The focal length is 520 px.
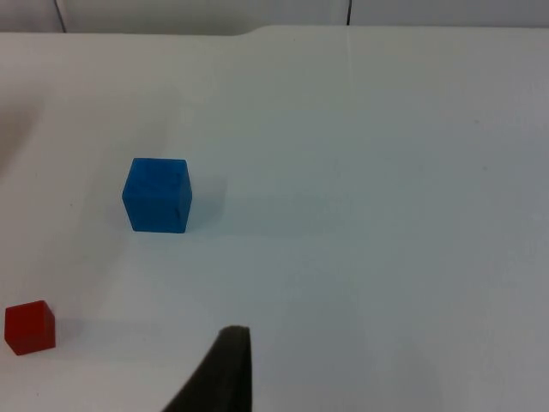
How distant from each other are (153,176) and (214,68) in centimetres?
25.1

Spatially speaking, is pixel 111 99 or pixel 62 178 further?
pixel 111 99

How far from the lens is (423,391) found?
1.308 ft

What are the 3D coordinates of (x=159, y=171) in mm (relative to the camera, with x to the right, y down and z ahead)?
(-105, -45, 479)

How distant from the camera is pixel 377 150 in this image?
22.55 inches

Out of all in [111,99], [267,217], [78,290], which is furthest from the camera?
[111,99]

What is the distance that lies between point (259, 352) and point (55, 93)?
417mm

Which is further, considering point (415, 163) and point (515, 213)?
point (415, 163)

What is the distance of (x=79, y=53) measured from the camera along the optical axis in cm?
68.7

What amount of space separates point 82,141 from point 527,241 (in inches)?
18.37

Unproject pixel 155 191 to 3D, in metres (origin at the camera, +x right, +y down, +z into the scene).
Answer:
(-0.104, -0.026, 0.463)

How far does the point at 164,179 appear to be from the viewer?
473 millimetres

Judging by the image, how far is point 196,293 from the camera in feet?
1.488

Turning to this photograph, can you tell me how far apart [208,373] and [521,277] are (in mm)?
440

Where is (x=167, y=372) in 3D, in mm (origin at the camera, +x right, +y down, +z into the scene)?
(-82, 118, 407)

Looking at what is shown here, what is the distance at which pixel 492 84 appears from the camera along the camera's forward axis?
65.0 centimetres

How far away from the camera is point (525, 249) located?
48.6cm

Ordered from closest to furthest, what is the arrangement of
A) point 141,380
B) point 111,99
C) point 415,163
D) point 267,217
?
point 141,380, point 267,217, point 415,163, point 111,99

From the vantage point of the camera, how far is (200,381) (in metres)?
0.088

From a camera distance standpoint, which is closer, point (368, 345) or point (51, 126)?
point (368, 345)

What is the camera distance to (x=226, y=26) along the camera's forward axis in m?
0.741

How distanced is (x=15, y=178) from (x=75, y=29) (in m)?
0.308

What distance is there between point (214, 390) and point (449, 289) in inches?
16.06
